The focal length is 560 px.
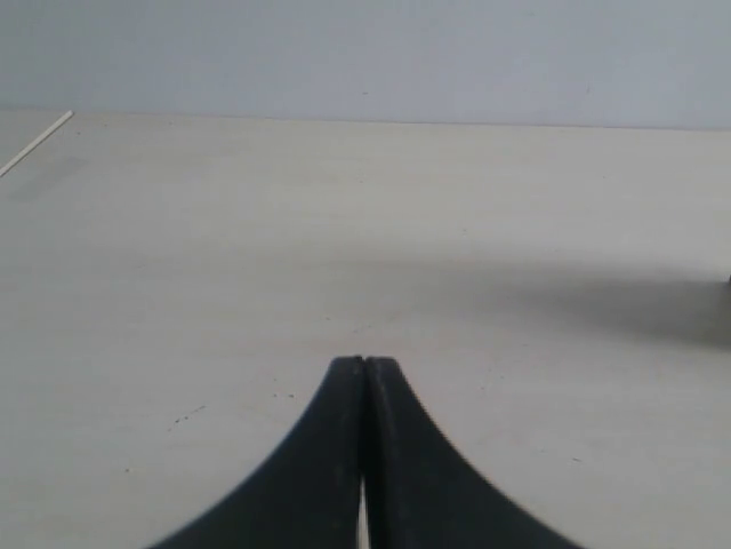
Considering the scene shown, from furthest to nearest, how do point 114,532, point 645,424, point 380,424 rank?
point 645,424, point 114,532, point 380,424

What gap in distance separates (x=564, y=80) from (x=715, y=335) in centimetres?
35.6

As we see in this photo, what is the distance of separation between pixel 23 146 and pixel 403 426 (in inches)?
25.43

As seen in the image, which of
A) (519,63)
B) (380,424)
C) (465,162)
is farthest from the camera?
(519,63)

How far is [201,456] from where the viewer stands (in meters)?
0.303

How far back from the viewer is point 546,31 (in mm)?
607

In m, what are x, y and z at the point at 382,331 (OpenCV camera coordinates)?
(0.013, 0.056, 0.381)

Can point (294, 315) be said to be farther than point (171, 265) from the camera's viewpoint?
No

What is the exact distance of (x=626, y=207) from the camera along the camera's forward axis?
20.34 inches

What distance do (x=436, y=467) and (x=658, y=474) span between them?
280mm

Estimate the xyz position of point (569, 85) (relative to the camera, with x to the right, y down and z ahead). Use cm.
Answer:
(23.3, -18.5, 64.0)

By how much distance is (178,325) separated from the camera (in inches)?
15.12

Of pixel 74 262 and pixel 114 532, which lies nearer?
pixel 114 532

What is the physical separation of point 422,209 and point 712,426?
273mm

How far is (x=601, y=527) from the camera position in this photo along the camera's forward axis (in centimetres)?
27.4

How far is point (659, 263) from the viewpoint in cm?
44.8

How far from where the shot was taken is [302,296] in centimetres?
40.9

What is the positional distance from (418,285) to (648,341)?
0.518 ft

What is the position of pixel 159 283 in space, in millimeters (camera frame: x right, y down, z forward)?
(-152, 25, 420)

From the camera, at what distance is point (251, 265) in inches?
17.28

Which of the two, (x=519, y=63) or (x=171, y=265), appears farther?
(x=519, y=63)

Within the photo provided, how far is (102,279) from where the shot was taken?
423 mm

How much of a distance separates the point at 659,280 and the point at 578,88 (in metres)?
0.296
